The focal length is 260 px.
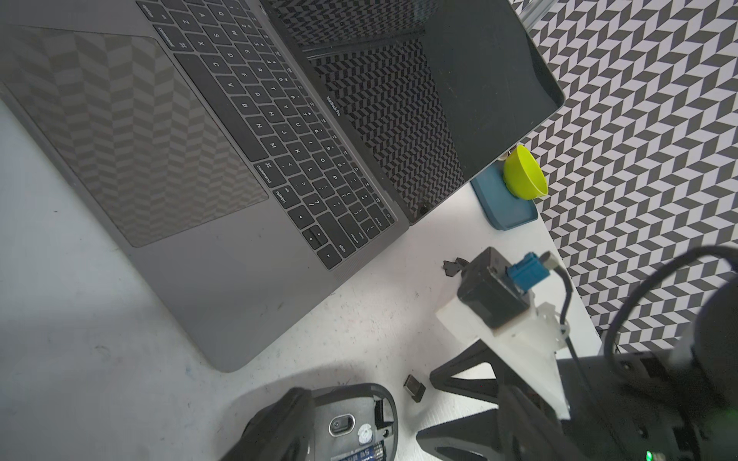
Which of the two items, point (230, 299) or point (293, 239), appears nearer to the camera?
point (230, 299)

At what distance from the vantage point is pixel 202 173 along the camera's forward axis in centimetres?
18.8

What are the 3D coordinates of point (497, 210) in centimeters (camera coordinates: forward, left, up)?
(46.1, -21.5, 4.3)

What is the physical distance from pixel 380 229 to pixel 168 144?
0.19m

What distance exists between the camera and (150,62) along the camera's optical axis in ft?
0.63

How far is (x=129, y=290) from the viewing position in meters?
0.14

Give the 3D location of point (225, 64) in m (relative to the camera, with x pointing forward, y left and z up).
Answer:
(0.230, 0.136, 0.144)

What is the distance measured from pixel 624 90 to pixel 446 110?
0.51 metres

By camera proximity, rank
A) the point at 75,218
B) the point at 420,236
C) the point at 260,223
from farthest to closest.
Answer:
the point at 420,236
the point at 260,223
the point at 75,218

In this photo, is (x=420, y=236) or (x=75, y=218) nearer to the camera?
(x=75, y=218)

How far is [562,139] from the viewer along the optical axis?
24.63 inches

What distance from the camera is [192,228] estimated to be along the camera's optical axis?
0.17 metres

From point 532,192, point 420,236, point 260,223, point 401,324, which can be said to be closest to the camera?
point 260,223

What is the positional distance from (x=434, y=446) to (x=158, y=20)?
1.225 ft

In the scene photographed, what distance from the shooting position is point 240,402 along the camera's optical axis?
0.16 m

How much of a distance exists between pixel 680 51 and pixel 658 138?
0.14 metres

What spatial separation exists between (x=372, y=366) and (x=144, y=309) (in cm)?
16.1

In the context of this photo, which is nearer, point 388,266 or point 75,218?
point 75,218

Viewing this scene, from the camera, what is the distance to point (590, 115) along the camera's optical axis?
22.87 inches

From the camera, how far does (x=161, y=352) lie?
0.14 m

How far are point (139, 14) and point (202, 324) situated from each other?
9.04 inches

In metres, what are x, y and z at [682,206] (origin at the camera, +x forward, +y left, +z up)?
(0.513, -0.608, 0.056)

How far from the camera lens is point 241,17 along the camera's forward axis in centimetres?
26.0
